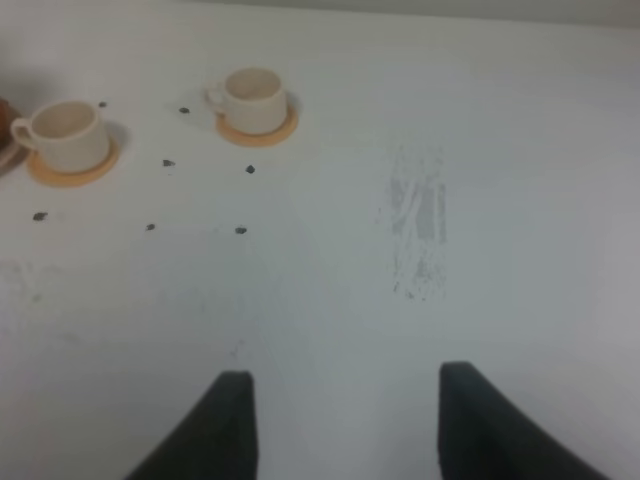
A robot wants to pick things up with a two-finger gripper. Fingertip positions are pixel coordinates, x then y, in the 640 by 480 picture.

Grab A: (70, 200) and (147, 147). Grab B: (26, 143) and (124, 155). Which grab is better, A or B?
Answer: B

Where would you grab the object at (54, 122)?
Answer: [[26, 162], [122, 135]]

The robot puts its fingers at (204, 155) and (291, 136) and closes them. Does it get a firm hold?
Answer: No

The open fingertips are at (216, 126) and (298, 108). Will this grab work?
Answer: Yes

